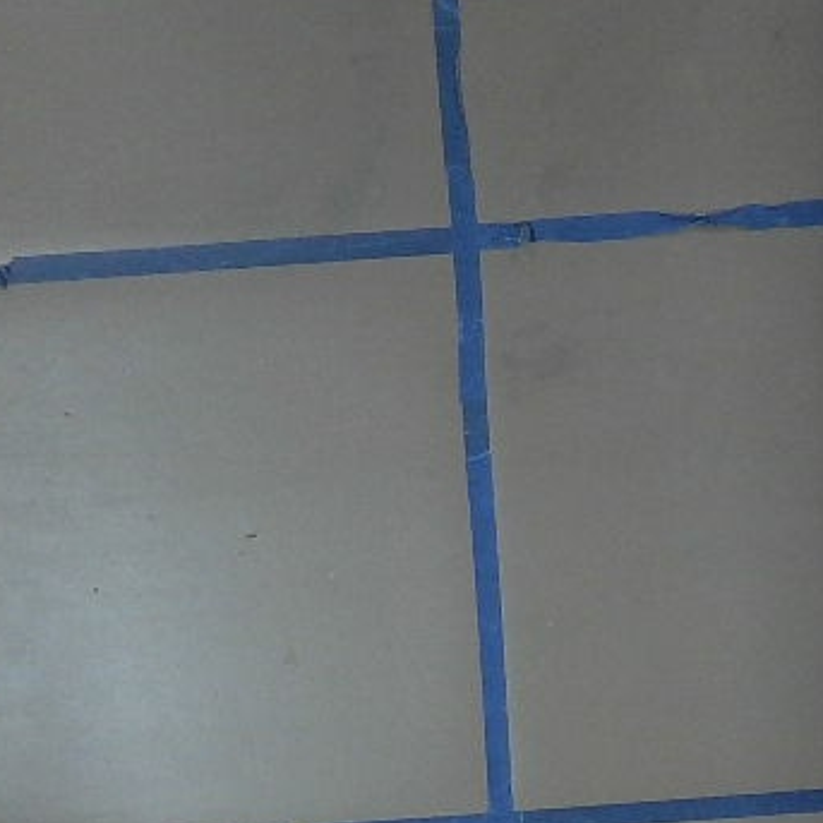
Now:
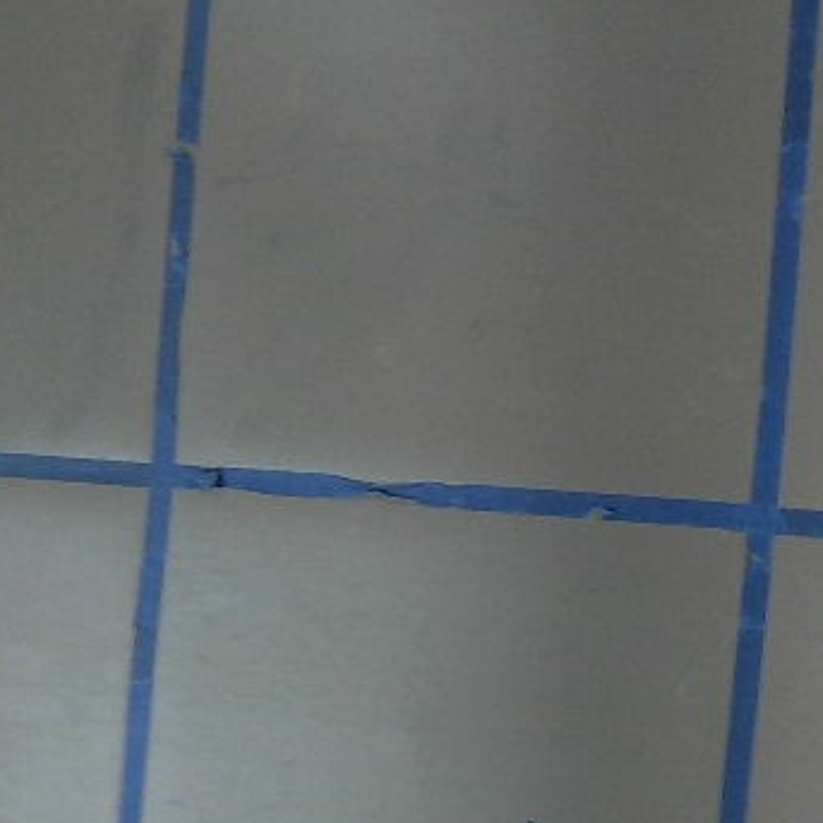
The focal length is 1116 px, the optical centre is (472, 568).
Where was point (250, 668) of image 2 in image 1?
[589, 422]
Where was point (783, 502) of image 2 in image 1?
out of view
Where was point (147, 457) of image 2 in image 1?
[445, 221]
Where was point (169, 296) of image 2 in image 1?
[445, 40]
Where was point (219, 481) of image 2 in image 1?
[530, 235]
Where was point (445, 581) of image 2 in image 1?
[777, 303]
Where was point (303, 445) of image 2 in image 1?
[615, 184]
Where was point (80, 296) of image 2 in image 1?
[341, 52]
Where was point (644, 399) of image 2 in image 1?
out of view
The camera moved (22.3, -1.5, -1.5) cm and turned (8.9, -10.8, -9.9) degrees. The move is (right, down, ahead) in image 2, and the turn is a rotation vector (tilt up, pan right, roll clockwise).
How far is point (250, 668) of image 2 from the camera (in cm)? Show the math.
In image 1: (589, 422)
Lens distortion: small
Corrected for the turn = (589, 422) rotated by (-8.9, 10.8, 9.9) degrees = (816, 635)
Shift in x = 816 - 250 = 566 px
Pixels from centre = 816 - 472 = 344 px
Depth = (focal length · move right - pixels from centre · move ahead) / shift = (1116 · 22.3 - 344 · (-1.5)) / 566 = (24886.8 - (-516)) / 566 = 25402.8 / 566 = 44.9 cm
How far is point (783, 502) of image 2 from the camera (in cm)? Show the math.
In image 1: out of view, so can't triangulate
Depth by eye ≈ 41.0 cm
